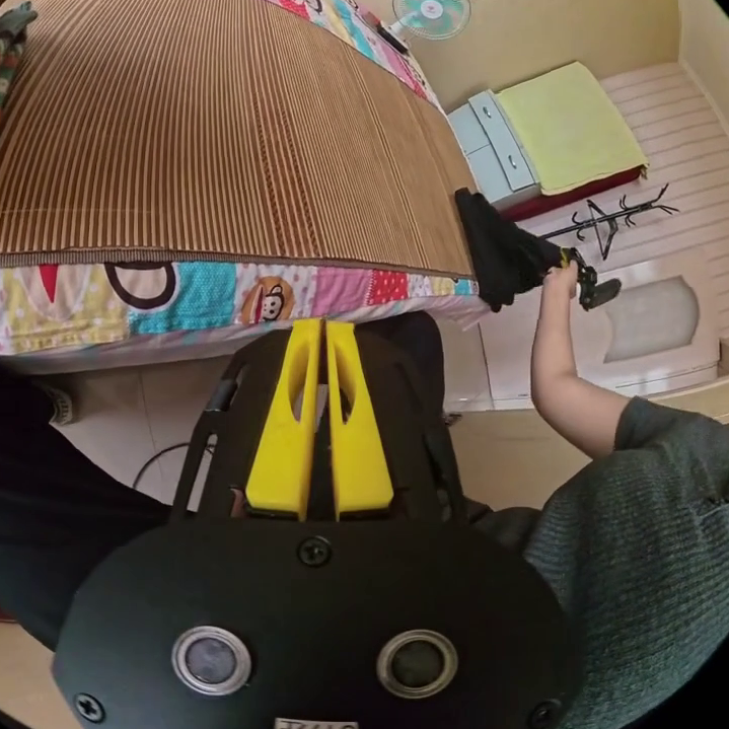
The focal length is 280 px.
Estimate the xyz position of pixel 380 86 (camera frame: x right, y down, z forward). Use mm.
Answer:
(86, -887, 647)

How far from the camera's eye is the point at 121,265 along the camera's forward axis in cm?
19.1

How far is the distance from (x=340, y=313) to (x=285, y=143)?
0.970ft

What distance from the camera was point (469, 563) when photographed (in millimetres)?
51

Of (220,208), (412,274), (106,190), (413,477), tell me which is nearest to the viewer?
(413,477)

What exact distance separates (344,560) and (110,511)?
1.030 feet

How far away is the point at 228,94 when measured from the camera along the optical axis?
0.278 metres

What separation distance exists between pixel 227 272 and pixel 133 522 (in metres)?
0.293

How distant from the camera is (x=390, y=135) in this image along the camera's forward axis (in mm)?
620

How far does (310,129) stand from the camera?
0.403 m

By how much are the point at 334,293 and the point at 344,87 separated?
0.598m

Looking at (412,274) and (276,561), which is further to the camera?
(412,274)

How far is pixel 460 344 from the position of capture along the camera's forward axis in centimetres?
258.0

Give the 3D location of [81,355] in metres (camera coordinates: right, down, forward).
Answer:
(-0.297, 0.001, 0.208)

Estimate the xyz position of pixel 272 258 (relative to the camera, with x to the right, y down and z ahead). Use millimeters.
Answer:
(-113, -131, 324)

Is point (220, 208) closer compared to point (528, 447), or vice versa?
point (220, 208)

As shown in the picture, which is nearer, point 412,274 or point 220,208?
point 220,208

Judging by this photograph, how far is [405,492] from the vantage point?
0.069 meters

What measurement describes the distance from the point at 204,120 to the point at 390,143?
53.0 centimetres

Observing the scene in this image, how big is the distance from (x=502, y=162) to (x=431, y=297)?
1.936m

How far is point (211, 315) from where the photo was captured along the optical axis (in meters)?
0.287

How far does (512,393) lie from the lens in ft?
8.724

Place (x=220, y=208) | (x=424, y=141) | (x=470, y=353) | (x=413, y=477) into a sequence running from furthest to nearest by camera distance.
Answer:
(x=470, y=353), (x=424, y=141), (x=220, y=208), (x=413, y=477)
